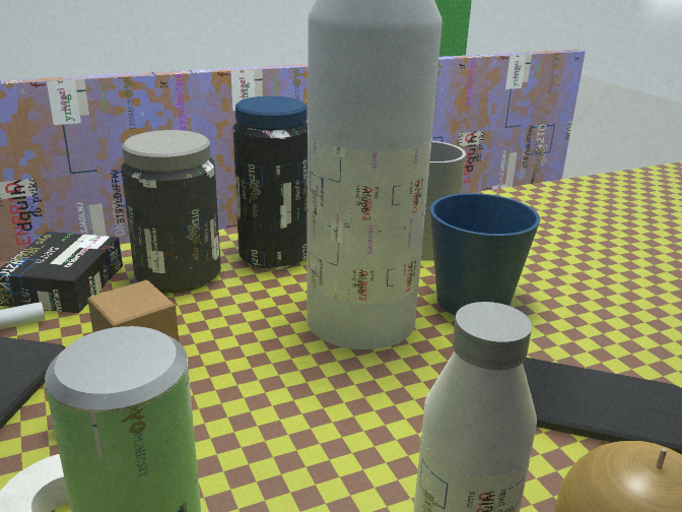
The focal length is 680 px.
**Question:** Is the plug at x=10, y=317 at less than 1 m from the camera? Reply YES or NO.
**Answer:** YES

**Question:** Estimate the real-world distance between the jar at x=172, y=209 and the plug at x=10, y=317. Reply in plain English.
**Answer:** Straight-line distance, the jar at x=172, y=209 to the plug at x=10, y=317: 0.145 m.

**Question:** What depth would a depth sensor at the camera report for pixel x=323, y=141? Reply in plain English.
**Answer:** The camera sees pixel x=323, y=141 at a depth of 0.451 m.

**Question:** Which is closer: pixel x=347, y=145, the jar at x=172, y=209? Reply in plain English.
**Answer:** Of pixel x=347, y=145 and the jar at x=172, y=209, the camera is closer to pixel x=347, y=145.

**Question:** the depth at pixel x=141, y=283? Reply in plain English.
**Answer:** The distance between the lens and pixel x=141, y=283 is 0.497 m.

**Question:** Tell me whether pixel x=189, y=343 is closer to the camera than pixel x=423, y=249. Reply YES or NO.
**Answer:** YES

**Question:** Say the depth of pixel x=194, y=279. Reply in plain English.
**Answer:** The z-distance from the camera to pixel x=194, y=279 is 0.572 m.

